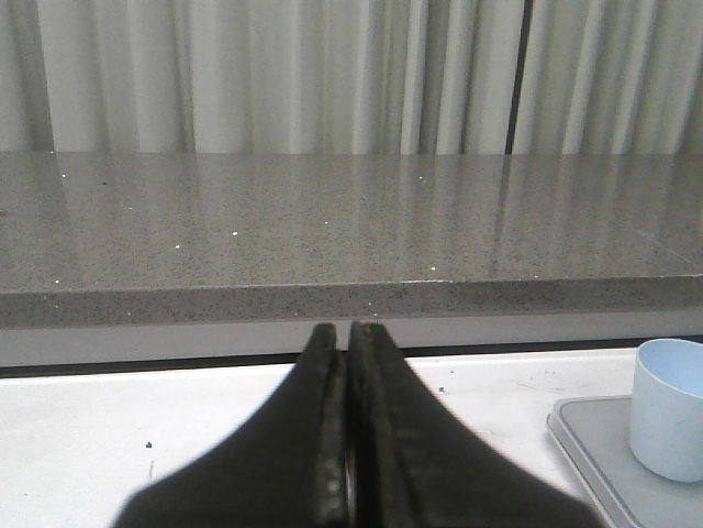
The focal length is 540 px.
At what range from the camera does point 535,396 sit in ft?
1.789

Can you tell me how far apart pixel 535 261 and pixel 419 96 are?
24.14 inches

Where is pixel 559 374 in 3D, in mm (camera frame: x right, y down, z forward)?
(222, 144, 580)

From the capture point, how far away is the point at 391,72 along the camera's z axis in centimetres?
113.6

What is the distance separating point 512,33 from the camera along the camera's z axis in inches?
43.67

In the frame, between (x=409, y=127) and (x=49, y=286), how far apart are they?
0.796 meters

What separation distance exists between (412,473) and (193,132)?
1166mm

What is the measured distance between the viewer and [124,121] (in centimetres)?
111.3

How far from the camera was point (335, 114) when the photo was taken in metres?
1.154

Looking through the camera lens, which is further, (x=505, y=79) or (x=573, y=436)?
(x=505, y=79)

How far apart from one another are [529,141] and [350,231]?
66.4cm

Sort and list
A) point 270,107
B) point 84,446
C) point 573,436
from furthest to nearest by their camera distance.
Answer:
point 270,107
point 84,446
point 573,436

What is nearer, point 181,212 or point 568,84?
point 181,212

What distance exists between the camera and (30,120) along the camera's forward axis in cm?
110.7

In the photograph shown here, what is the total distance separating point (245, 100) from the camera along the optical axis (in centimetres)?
112.8

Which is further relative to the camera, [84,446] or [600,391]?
[600,391]

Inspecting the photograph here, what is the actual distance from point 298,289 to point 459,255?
203 millimetres

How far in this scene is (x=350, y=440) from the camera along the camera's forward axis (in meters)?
0.095

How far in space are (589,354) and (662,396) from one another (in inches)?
10.01

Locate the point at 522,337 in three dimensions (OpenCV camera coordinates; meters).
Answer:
(0.194, 0.112, 0.619)

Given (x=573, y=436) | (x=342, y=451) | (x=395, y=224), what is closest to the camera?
(x=342, y=451)

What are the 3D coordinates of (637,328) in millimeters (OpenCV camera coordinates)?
(333, 104, 634)

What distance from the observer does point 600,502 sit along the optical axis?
1.298 ft
